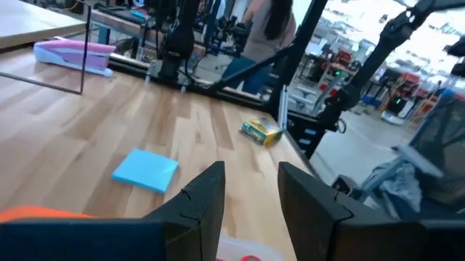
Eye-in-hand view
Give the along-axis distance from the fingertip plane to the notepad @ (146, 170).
Roughly 22.0 centimeters.
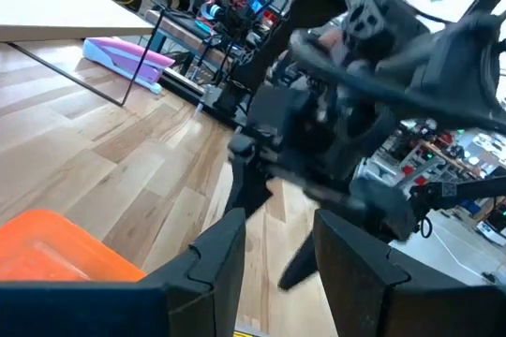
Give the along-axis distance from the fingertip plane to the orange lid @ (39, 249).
Roughly 9.8 centimeters.
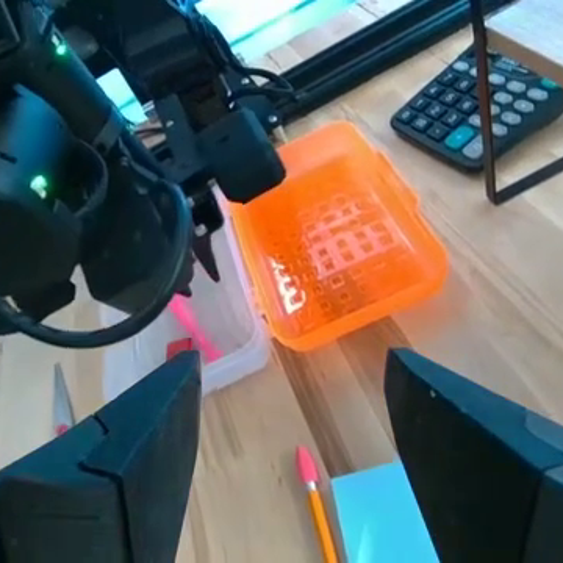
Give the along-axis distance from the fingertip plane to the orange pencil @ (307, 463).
Roughly 16.4 centimeters.
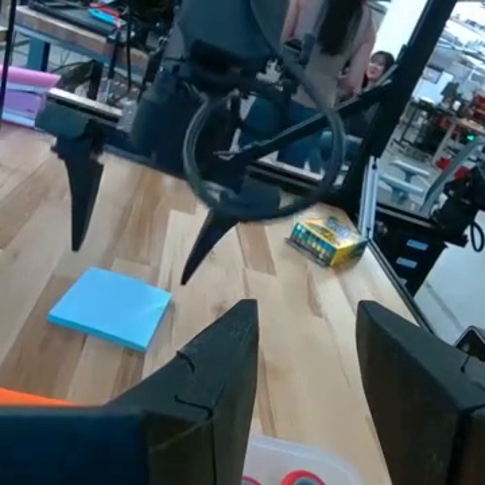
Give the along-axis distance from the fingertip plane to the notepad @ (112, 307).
Roughly 22.1 centimeters.
